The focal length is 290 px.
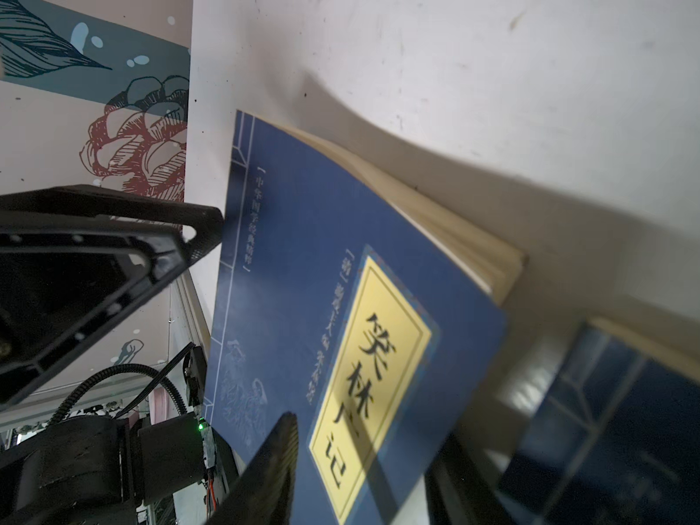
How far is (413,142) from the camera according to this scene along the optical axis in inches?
3.56

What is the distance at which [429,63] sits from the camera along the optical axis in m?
0.083

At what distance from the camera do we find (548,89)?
0.201 ft

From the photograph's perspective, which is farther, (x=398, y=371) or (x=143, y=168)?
(x=143, y=168)

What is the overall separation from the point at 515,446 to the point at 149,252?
0.130 metres

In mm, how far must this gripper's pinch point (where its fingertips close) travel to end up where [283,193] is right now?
80

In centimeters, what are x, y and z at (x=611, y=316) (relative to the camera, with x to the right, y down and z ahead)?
(5.3, 1.0, 5.8)

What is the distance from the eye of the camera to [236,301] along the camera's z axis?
5.99 inches

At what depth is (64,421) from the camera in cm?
26.3

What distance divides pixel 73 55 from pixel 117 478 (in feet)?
1.373

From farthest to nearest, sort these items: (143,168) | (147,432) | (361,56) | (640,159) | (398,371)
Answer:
(143,168)
(147,432)
(361,56)
(398,371)
(640,159)

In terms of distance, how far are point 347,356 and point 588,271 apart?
0.217 ft

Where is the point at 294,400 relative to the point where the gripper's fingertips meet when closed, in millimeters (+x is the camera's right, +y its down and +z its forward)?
(-25, 4, 29)

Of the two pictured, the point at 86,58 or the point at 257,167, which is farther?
the point at 86,58

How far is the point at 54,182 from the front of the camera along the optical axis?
0.396 m

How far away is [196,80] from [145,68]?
0.119m

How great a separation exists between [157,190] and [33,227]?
421 mm

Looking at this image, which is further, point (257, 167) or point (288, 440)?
point (257, 167)

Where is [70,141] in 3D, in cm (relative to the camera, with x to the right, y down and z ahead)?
(-35.3, -14.4, 38.4)

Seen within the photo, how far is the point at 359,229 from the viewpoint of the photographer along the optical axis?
0.276 feet

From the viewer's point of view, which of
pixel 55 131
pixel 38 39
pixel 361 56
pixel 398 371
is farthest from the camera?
pixel 55 131

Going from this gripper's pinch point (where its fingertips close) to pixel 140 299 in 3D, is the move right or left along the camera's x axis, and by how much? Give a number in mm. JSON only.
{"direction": "left", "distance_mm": 82}

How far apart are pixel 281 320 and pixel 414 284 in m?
0.074

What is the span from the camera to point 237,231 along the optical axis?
14.3 centimetres

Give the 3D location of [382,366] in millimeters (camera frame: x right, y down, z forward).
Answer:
(9, 26, 80)

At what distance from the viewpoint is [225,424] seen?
0.589 feet

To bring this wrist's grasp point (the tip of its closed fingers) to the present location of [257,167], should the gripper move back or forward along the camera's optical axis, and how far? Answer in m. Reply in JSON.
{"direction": "forward", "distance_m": 0.027}
